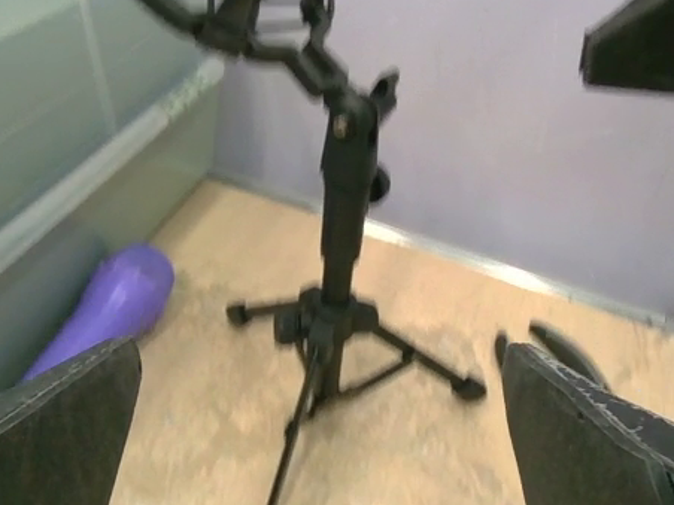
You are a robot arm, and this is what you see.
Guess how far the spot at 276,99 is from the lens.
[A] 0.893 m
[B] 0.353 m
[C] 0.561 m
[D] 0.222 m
[C]
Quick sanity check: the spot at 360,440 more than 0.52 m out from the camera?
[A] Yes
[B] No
[B]
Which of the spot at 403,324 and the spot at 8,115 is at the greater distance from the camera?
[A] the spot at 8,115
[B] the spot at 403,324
[B]
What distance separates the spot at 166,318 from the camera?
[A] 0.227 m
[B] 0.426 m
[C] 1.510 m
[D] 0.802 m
[B]
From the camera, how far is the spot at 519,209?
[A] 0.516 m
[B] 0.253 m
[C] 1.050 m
[A]
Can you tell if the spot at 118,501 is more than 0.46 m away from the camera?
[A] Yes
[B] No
[B]
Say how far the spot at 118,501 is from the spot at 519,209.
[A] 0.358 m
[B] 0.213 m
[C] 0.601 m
[A]
